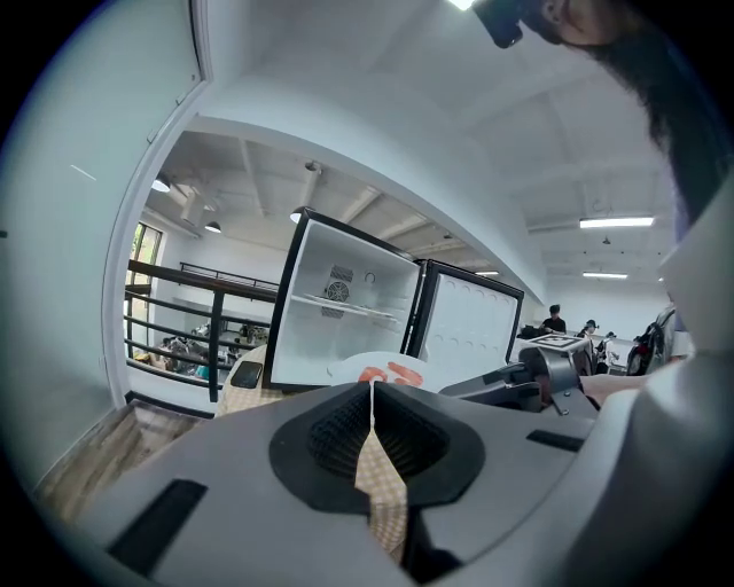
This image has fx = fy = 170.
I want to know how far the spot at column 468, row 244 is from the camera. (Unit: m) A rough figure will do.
roughly 2.28 meters

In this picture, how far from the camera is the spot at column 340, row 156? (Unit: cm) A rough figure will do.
roughly 120 centimeters

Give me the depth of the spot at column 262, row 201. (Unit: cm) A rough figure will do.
roughly 411 centimeters

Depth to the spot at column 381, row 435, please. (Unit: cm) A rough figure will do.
roughly 9 centimeters

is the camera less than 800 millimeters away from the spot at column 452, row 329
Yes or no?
yes

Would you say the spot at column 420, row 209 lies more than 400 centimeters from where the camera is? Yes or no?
no

